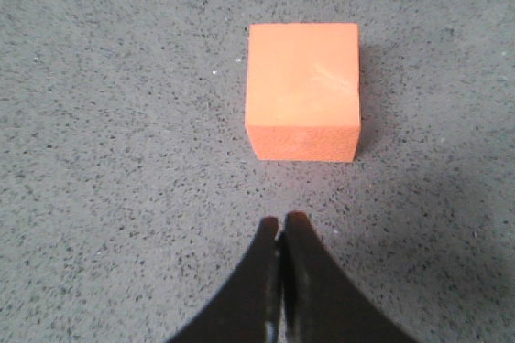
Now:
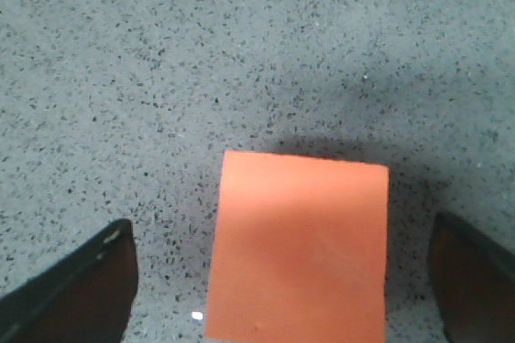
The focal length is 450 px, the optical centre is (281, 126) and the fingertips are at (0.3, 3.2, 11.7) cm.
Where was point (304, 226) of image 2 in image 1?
[305, 61]
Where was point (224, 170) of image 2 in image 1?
[250, 36]
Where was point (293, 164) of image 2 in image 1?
[295, 27]
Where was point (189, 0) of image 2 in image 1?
out of view
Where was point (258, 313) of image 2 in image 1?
[278, 110]
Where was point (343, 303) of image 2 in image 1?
[331, 100]
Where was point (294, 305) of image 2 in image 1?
[300, 104]
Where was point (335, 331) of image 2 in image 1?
[328, 116]
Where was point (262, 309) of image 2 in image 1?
[280, 108]
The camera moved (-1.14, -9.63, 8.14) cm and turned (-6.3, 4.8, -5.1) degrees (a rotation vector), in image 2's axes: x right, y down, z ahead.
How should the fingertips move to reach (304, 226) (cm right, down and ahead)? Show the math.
Same point in image 1: (305, 61)
Lens distortion: small
Corrected for the turn = (305, 61) rotated by (6.3, -4.8, 5.1) degrees = (275, 10)
Parallax in y = 10 − 226 = -216 px
Pixels from centre = 10 − 126 = -116 px
Depth = (focal length × move down − pixels from centre × move ahead) ÷ parallax = (450 × (-9.63) − (-116) × 8.14) ÷ (-216) = (-4333.5 − (-944.24)) ÷ (-216) = -3389.26 ÷ (-216) = 15.7 cm
Right of the camera = (x − centre x) × depth ÷ focal length = (304 − 281) × 15.7 ÷ 450 = 0.8 cm
Down from the camera = (y − centre y) × depth ÷ focal length = (226 − 126) × 15.7 ÷ 450 = 3.5 cm
Offset = (right, down, depth) − fingertips = (0.8, 3.5, 15.7) − (0.3, 3.2, 11.7) = (0.5, 0.3, 4.0) cm
Between the fingers? no
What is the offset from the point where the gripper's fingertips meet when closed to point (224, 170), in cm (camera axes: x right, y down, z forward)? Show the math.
Same point in image 1: (250, 36)
Lens distortion: small
Corrected for the turn = (250, 36) rotated by (6.3, -4.8, 5.1) degrees = (221, -22)
Parallax in y = -22 − 170 = -192 px
Pixels from centre = -22 − 126 = -148 px
Depth = (focal length × move down − pixels from centre × move ahead) ÷ parallax = (450 × (-9.63) − (-148) × 8.14) ÷ (-192) = (-4333.5 − (-1204.72)) ÷ (-192) = -3128.78 ÷ (-192) = 16.3 cm
Right of the camera = (x − centre x) × depth ÷ focal length = (224 − 281) × 16.3 ÷ 450 = -2.1 cm
Down from the camera = (y − centre y) × depth ÷ focal length = (170 − 126) × 16.3 ÷ 450 = 1.6 cm
Offset = (right, down, depth) − fingertips = (-2.1, 1.6, 16.3) − (0.3, 3.2, 11.7) = (-2.4, -1.6, 4.6) cm
Between the fingers? no
